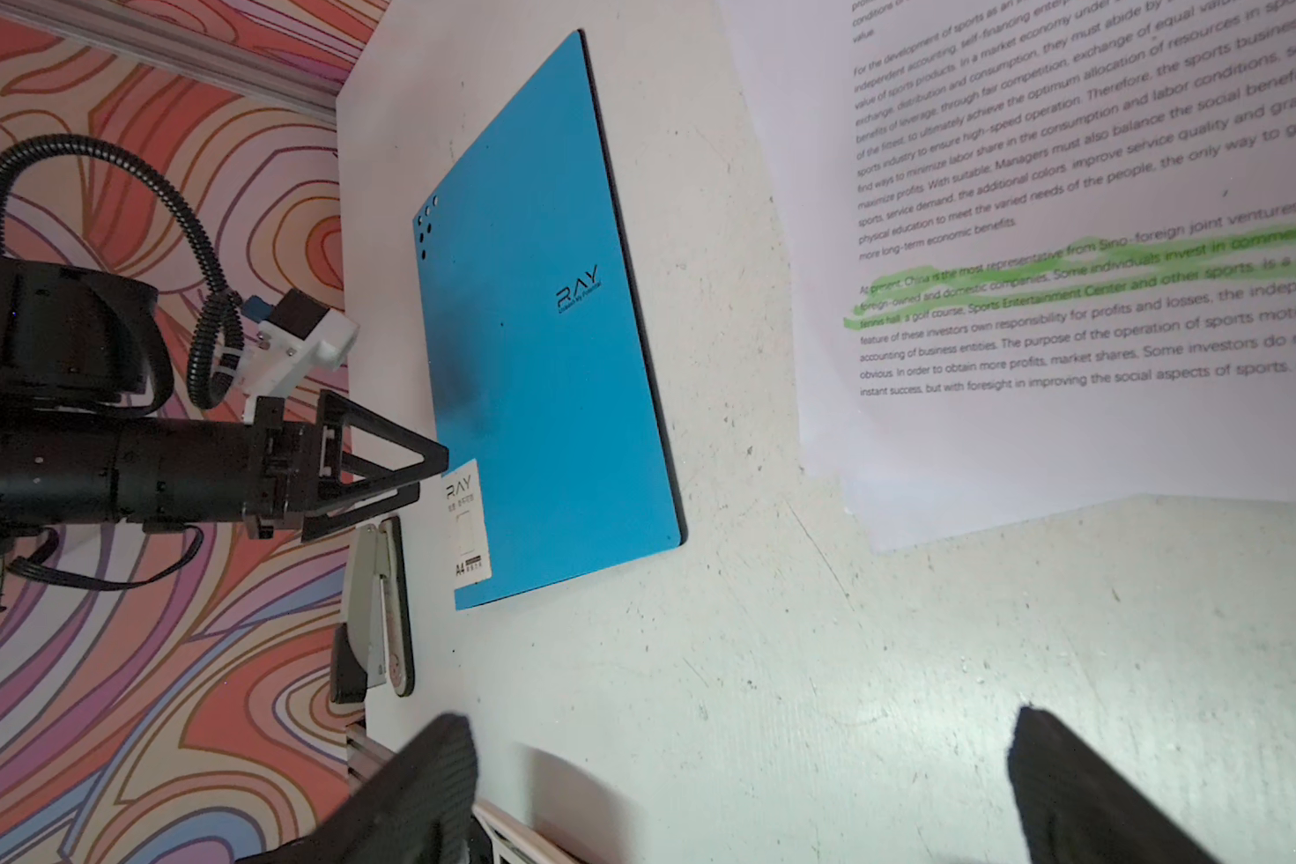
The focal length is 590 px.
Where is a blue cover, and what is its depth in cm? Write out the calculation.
Position in the image: (534, 341)
Opposite edges: (482, 133), (571, 577)
Span in pixels = √((571 - 482)² + (577 - 133)²) = 453 px
Physical span ≈ 32.1 cm
Depth = focal length × physical span / span in pixels = 590 × 32.1 / 453 = 41.8 cm
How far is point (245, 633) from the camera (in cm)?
63.8
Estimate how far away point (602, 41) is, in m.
0.358
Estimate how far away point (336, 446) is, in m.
0.345
